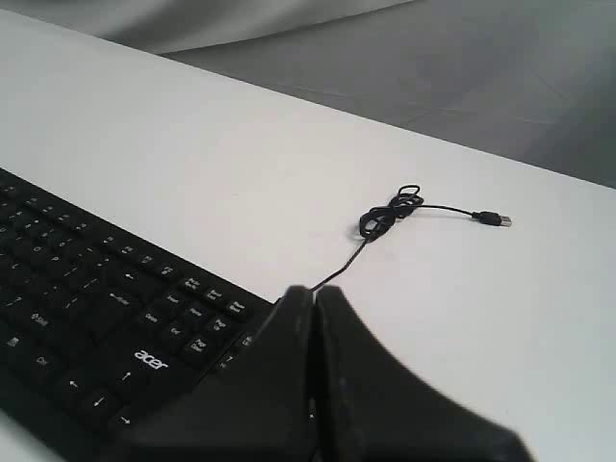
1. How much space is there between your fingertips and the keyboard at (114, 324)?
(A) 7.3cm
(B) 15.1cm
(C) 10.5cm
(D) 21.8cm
D
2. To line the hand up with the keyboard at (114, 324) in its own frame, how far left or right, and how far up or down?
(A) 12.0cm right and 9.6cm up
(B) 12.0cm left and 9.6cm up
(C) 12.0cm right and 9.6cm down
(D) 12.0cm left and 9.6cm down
D
